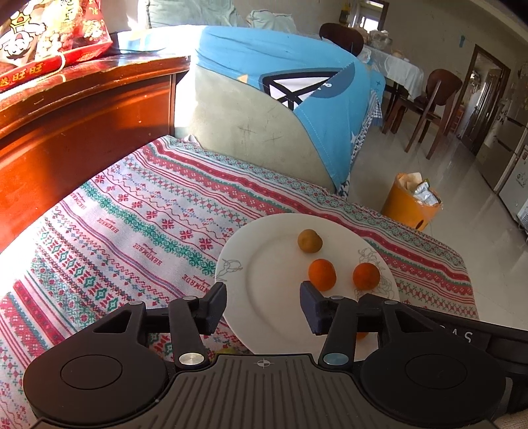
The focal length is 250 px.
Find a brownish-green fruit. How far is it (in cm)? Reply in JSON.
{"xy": [309, 241], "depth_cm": 26.8}
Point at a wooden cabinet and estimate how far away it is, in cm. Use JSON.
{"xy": [82, 125], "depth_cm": 23.1}
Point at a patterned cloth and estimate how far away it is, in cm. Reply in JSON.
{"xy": [132, 224], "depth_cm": 26.2}
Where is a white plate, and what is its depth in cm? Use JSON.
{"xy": [274, 317], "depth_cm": 21.6}
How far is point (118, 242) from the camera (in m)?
0.239
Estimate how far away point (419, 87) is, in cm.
166.4
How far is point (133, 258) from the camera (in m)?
0.229
